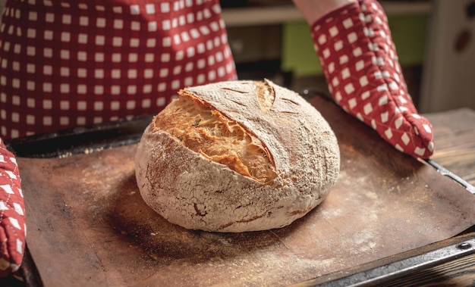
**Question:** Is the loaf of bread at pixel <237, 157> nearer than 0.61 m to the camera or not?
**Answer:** Nope.

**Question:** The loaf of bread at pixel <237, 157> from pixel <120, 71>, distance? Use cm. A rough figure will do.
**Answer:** 24 cm.

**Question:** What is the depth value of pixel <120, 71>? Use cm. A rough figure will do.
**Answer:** 97 cm.

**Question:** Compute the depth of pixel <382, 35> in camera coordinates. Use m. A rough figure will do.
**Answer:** 0.97 m.

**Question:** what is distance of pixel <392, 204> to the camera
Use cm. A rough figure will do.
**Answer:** 86 cm.

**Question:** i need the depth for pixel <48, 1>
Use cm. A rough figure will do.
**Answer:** 93 cm.

